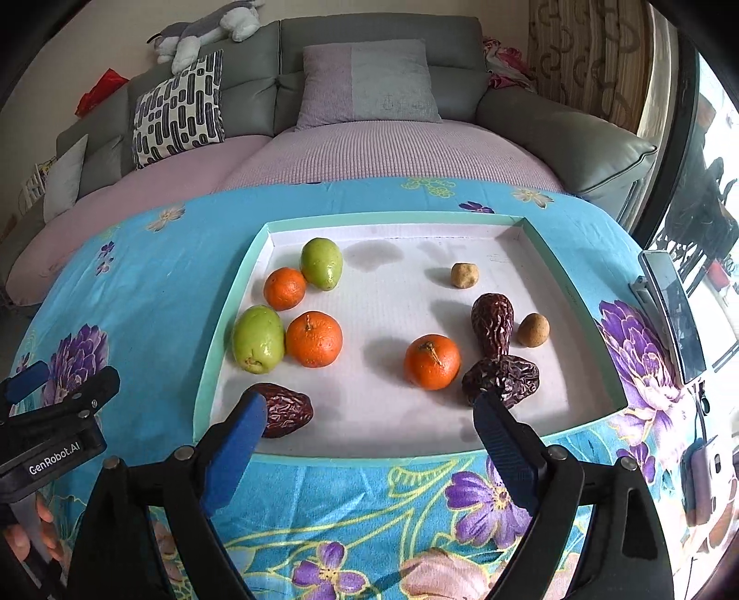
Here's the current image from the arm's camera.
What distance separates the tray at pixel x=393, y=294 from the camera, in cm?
Roughly 24.0 centimetres from the viewpoint.
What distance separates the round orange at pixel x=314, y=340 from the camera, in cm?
Roughly 17.8 centimetres from the viewpoint.
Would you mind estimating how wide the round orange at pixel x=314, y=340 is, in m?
Around 0.038 metres across.
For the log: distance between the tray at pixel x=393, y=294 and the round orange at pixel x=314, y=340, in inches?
Approximately 3.6 inches.
